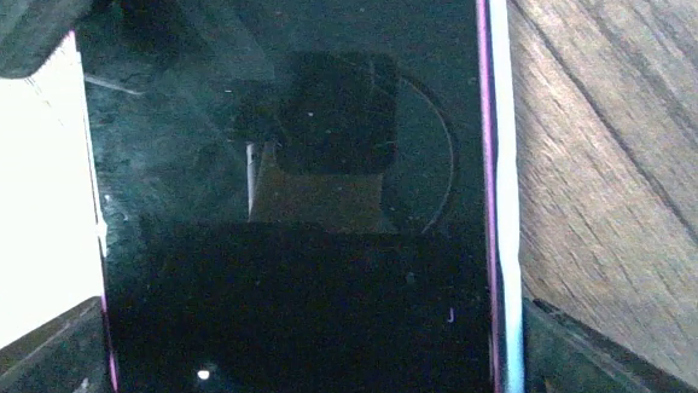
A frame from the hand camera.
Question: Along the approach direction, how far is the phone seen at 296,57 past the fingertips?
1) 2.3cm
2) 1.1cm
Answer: 2)

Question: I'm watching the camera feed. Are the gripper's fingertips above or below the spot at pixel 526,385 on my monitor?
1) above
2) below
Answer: 1)

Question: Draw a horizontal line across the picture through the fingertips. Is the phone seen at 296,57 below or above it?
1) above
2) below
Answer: 1)

